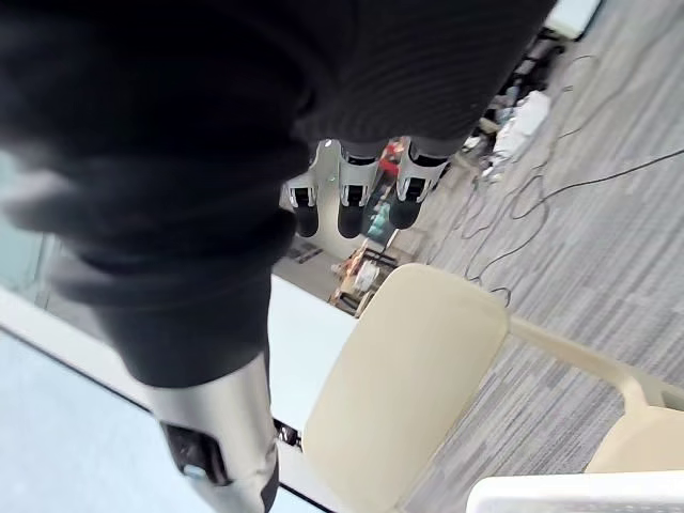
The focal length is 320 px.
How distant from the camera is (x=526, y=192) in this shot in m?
1.796

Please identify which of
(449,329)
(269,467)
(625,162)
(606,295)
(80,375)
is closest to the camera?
(269,467)

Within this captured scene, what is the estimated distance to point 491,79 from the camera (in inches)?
2.77

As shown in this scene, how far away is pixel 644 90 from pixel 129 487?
1993 millimetres

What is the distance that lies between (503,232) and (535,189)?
10.98 inches

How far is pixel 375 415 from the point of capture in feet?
1.686

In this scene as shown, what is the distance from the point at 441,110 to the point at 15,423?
3.485 feet

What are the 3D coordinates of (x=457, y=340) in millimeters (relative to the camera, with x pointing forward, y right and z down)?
(472, 183, 103)

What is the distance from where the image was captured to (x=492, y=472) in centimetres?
116.2

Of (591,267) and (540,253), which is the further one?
(540,253)

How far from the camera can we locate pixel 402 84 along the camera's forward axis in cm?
6.6

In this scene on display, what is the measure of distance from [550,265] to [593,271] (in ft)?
0.803

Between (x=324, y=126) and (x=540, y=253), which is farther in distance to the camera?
(x=540, y=253)

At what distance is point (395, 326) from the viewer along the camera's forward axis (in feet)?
1.687

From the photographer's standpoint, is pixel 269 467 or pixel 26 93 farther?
pixel 269 467

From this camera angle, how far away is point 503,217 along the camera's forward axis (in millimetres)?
1964

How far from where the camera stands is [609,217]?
3.618 feet

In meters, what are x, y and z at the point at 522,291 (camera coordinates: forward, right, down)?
(1.445, 0.849, 0.093)

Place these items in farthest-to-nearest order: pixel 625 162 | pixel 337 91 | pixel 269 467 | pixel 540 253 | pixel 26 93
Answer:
pixel 540 253, pixel 625 162, pixel 269 467, pixel 337 91, pixel 26 93

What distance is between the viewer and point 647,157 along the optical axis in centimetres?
103.4

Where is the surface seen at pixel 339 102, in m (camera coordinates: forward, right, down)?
(0.066, 0.001, -0.035)

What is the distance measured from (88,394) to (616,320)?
1357mm

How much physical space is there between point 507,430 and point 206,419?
4.605 feet
